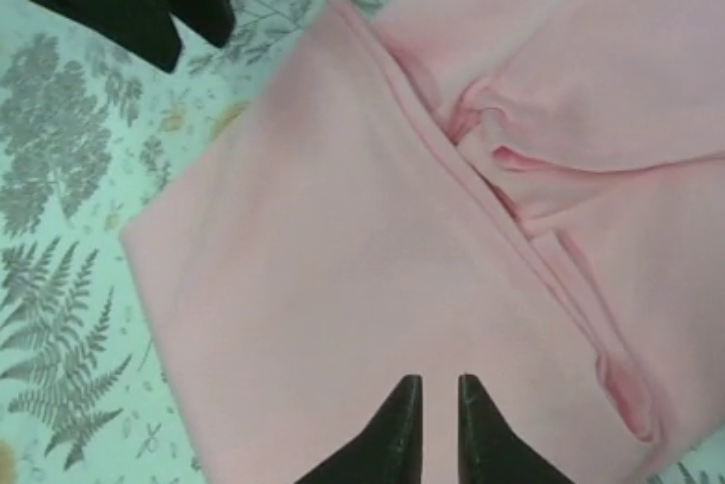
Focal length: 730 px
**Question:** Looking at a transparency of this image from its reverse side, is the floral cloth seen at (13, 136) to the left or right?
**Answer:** right

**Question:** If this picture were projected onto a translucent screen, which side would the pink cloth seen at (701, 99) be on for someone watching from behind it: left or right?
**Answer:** left

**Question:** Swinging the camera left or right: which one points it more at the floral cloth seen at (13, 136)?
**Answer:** left

